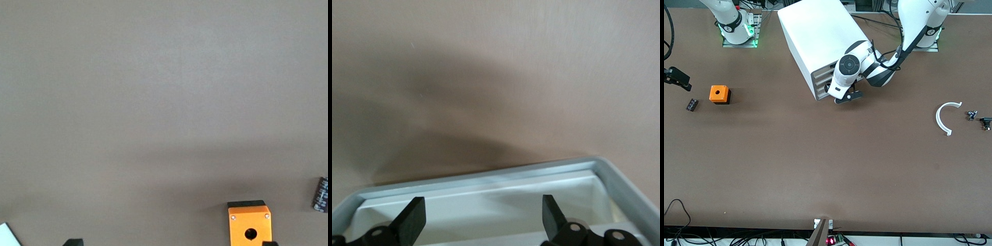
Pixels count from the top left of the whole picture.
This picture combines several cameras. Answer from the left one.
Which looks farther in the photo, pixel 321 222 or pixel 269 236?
pixel 321 222

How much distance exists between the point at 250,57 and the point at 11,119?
0.47m

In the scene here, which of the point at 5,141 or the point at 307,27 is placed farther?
the point at 5,141

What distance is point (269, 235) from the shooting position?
0.50 meters

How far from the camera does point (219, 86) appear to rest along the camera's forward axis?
55.3cm

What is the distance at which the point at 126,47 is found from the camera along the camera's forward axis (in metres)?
0.57

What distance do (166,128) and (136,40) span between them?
17.0 cm

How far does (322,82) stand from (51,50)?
50.1 centimetres

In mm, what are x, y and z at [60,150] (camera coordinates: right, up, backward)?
(-199, -54, -606)

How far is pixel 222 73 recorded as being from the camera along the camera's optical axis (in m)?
0.55

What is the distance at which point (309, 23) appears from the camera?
1.705 ft

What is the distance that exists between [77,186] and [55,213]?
2.96 inches

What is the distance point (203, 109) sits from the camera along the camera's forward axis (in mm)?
561

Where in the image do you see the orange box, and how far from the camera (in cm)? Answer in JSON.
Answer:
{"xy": [248, 227], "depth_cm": 50.6}

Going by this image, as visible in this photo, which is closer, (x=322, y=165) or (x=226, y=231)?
(x=322, y=165)

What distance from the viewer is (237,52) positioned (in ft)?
1.78

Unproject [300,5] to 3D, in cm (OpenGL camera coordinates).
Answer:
(24.1, 20.9, -52.0)

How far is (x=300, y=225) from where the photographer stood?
55.3cm
